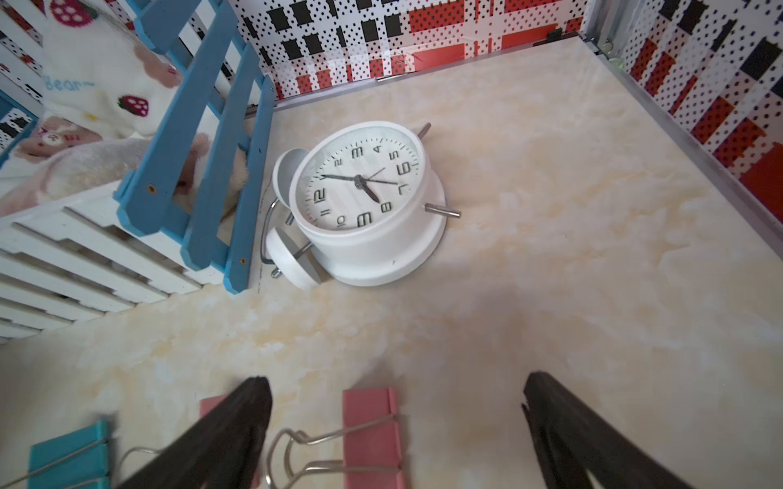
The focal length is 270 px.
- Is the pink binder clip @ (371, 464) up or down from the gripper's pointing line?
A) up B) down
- B)
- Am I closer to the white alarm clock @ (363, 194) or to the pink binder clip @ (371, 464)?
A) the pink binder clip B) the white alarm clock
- A)
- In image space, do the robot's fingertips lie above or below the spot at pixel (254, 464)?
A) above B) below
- A)
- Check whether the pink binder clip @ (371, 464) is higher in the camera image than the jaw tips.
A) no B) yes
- A)
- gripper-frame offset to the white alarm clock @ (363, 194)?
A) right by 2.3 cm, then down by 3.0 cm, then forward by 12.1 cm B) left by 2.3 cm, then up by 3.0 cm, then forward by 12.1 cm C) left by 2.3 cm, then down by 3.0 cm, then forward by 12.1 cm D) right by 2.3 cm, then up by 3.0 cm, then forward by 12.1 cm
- B)
